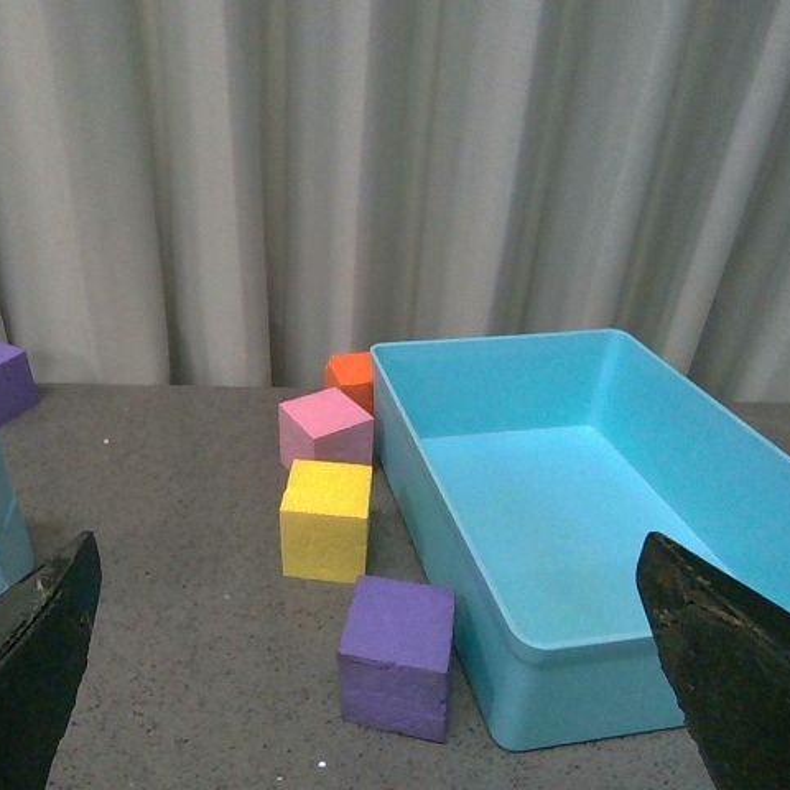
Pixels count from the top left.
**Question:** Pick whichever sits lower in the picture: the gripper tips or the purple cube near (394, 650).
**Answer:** The purple cube near (394, 650) is lower in the picture.

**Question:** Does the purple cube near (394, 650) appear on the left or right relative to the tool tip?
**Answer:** The lateral correction needed for the purple cube near (394, 650) is to the right.

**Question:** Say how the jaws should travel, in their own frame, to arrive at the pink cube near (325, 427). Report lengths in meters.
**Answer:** The fingertips will meet the pink cube near (325, 427) after a gripper-frame move of 0.009 m right, 0.209 m down and 0.368 m forward.

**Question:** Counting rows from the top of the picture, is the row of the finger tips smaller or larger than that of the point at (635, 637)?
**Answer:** The row number is smaller for the finger tips.

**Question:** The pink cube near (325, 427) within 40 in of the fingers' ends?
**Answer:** yes

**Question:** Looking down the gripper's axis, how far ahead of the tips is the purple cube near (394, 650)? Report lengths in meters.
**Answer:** The forward distance from the fingertips along the tool axis to the purple cube near (394, 650) is 0.155 m.

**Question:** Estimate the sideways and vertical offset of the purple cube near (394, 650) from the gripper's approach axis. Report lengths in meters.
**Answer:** The sideways and vertical offset from the gripper's axis to the purple cube near (394, 650) is 0.040 m right and 0.213 m down.

